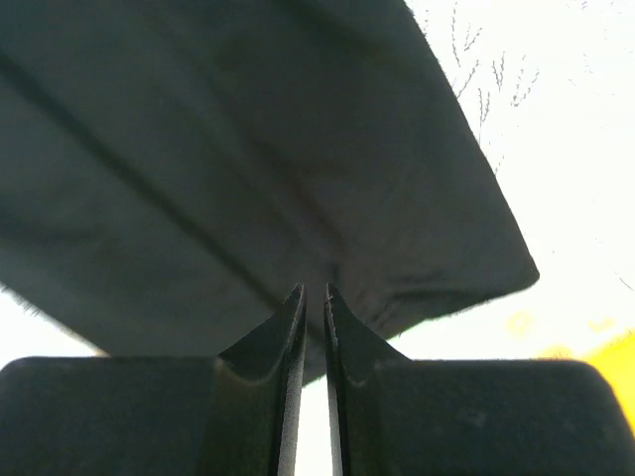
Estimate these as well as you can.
Query: How far off is the surface at (532,302) from whoever took this picture? Report lengths in cm.
Result: 24.2 cm
Query: Ranking the surface at (573,53) and the surface at (19,387) by distance from the camera, which comes out farther?
Result: The surface at (573,53)
Query: Need depth of the surface at (349,28) from the camera. Report lengths in cm.
Result: 16.4 cm
Query: Looking at this photo, what's the depth of the surface at (54,206)? Report lengths in cm.
Result: 19.4 cm
Query: How far into the scene is the surface at (552,240), counting from the camera? Report lengths in cm.
Result: 22.1 cm
Query: Report the depth value at the surface at (529,132). Report lengths in cm.
Result: 19.2 cm
